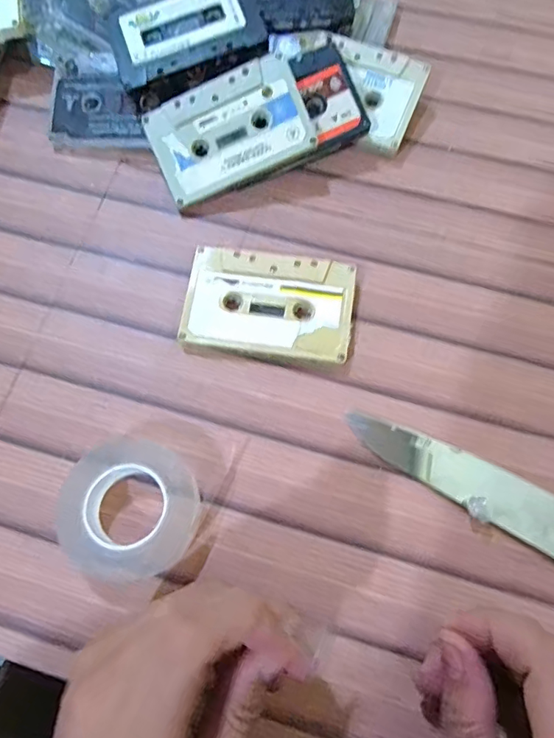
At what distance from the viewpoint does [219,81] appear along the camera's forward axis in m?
0.316

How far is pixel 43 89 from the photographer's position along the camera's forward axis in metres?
0.364

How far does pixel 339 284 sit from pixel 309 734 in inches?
9.14

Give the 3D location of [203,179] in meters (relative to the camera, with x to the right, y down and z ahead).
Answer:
(-0.048, -0.123, 0.322)

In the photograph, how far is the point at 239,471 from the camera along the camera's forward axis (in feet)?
0.899

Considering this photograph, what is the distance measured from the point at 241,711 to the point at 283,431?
13.7 centimetres

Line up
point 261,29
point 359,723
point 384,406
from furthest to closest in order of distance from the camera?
point 261,29, point 384,406, point 359,723

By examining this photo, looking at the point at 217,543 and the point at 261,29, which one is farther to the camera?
the point at 261,29

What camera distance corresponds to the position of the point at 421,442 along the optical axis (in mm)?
277

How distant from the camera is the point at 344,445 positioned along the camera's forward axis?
278 mm

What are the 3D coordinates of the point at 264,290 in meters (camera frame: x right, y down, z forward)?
(-0.007, -0.047, 0.299)

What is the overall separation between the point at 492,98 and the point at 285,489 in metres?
0.317

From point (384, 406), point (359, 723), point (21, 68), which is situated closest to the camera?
point (359, 723)

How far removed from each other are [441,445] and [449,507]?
3.3 cm

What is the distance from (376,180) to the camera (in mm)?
338

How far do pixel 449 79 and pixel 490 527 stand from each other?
0.316m

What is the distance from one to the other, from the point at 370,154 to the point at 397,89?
46 mm

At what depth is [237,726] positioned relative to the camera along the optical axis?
176 mm

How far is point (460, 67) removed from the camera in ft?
1.229

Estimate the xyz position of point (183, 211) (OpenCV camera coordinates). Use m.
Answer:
(-0.061, -0.104, 0.327)

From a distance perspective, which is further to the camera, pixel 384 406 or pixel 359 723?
pixel 384 406

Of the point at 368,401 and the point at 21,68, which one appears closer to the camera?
the point at 368,401

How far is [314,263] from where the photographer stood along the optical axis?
303 millimetres
